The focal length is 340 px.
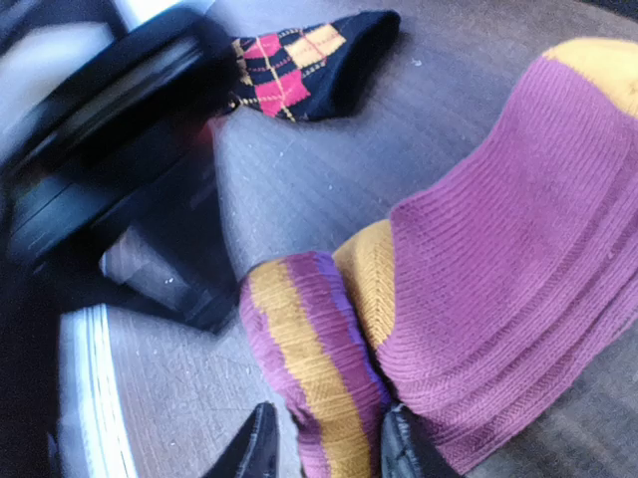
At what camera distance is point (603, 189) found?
0.213ft

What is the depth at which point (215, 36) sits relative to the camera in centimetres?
5.3

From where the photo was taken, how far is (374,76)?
0.496ft

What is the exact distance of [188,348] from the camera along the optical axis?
178mm

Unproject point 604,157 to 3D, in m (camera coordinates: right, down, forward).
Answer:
(0.073, -0.020, 0.065)

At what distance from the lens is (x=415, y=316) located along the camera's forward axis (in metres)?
0.085

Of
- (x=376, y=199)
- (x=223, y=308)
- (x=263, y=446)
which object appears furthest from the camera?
(x=376, y=199)

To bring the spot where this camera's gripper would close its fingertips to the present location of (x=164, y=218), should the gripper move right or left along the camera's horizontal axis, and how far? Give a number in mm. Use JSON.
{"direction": "left", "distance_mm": 35}

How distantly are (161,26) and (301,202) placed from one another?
0.110m

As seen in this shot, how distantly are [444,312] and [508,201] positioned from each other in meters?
0.035

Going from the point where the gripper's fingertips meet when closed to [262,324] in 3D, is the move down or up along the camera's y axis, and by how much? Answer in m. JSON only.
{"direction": "up", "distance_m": 0.031}

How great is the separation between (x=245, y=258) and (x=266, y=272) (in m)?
0.080

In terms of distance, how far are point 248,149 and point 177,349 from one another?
130mm

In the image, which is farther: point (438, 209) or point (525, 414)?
point (438, 209)

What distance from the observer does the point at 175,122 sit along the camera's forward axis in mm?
62

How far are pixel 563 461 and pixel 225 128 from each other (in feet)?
0.853

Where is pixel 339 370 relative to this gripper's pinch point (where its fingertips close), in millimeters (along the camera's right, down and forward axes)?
(2, -20, -9)

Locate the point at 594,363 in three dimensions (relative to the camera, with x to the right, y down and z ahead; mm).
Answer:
(72, 34, 65)

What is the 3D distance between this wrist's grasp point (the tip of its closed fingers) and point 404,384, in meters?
0.027

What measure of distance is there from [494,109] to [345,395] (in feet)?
0.353

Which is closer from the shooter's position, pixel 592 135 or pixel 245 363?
pixel 592 135

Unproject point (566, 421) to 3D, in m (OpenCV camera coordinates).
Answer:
(0.065, 0.049, 0.065)

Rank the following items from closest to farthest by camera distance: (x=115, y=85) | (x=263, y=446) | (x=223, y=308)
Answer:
(x=115, y=85) → (x=263, y=446) → (x=223, y=308)

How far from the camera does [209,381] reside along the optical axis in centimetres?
15.8

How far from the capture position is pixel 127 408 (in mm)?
213

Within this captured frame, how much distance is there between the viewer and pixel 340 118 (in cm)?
15.6

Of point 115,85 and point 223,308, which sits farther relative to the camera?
point 223,308
